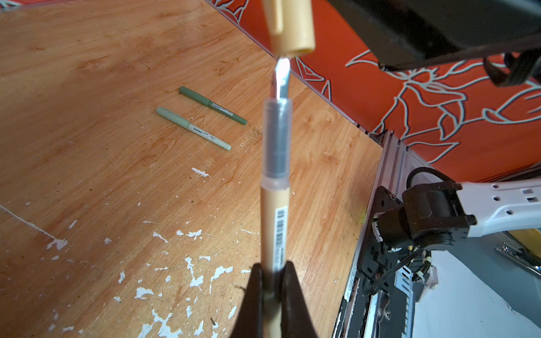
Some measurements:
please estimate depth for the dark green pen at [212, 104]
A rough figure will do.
roughly 38 cm
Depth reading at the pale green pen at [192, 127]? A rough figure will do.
roughly 35 cm
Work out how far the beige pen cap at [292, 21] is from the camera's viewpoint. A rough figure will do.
roughly 6 cm
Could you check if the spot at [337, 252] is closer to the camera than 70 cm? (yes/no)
yes
